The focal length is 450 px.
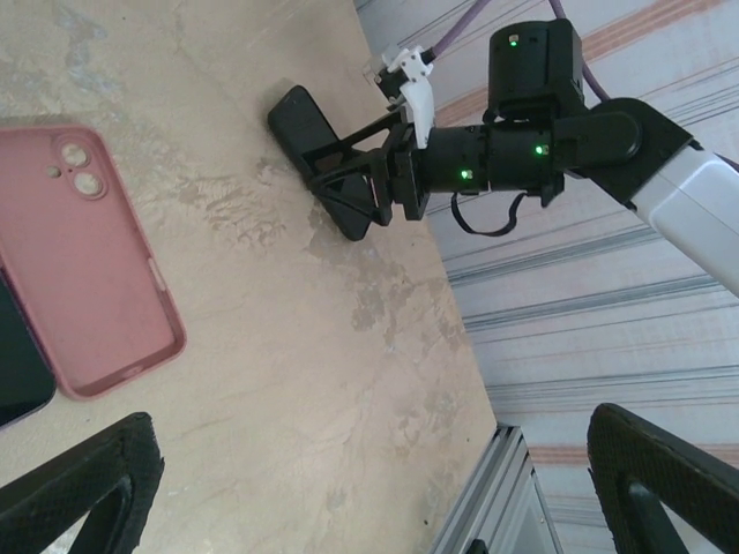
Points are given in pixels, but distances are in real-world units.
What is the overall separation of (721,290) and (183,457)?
0.580 m

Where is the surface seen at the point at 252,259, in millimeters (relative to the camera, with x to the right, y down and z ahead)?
(-89, -12, 355)

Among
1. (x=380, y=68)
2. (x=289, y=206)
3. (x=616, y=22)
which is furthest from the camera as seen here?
(x=616, y=22)

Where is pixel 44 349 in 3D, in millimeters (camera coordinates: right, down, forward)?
(-164, 38, 228)

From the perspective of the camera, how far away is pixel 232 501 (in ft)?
0.973

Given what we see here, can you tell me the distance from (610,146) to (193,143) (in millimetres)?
299

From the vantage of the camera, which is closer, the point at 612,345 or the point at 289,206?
the point at 289,206

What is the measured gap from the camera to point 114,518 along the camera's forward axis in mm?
80

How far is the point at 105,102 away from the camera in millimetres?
287

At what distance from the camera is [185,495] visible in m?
0.273

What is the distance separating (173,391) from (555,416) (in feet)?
1.855

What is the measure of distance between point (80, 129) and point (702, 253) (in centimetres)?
40.2

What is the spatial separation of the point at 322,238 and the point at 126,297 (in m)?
0.193

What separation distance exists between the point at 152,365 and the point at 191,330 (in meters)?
0.035

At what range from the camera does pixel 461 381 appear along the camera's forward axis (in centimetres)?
57.9

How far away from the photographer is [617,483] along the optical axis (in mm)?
83

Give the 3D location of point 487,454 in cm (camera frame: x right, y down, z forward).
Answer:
(16.5, 24.1, 60.0)

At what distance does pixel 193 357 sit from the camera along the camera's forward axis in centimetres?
29.8

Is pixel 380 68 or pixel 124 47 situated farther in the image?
pixel 380 68

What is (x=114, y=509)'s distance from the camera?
81mm

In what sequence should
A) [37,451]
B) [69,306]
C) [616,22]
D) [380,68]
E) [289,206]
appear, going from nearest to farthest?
[37,451] < [69,306] < [380,68] < [289,206] < [616,22]

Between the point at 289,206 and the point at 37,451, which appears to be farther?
the point at 289,206

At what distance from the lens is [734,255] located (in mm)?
283
